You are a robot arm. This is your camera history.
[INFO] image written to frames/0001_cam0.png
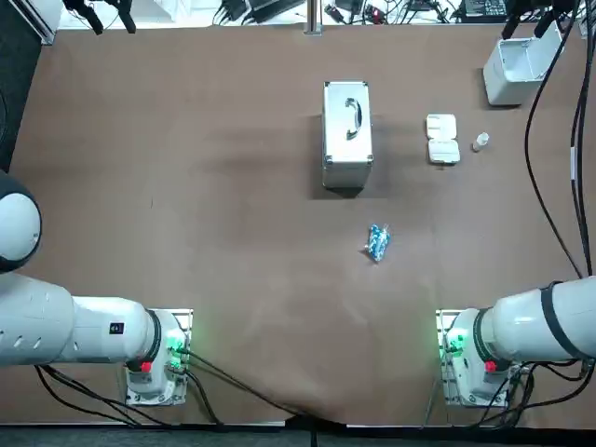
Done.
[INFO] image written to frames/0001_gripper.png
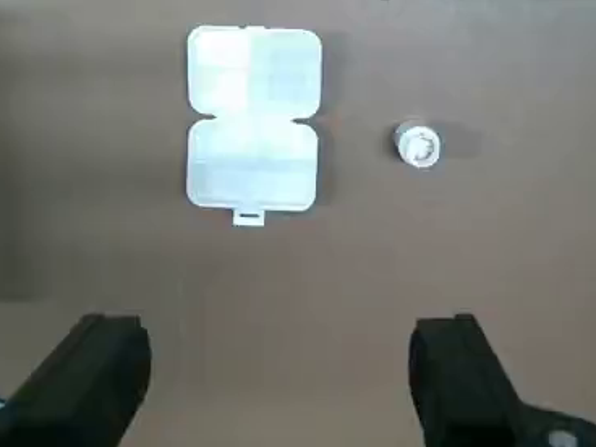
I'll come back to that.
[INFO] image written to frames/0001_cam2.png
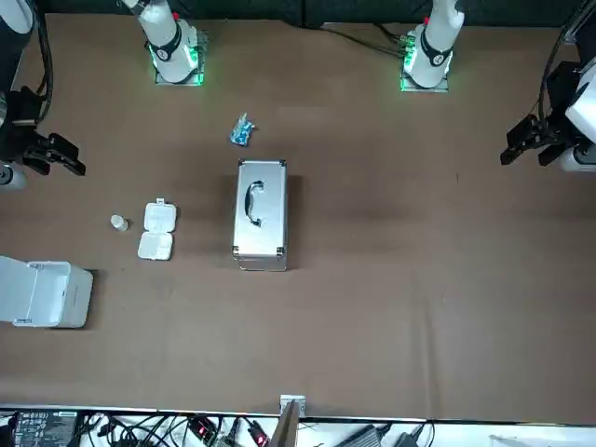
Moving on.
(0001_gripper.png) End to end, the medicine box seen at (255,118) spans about 16.4 cm.
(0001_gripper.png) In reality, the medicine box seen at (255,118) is 10.0 cm wide.
